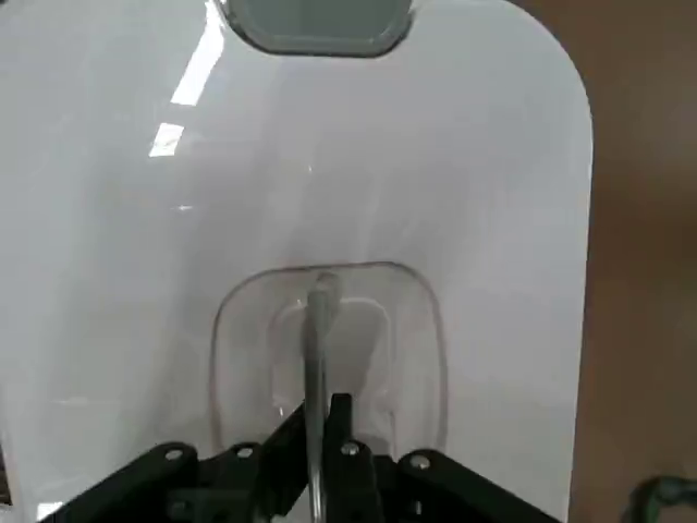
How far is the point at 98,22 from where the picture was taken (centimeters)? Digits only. 13.9
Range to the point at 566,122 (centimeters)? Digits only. 16.5
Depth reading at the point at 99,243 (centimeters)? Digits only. 15.2
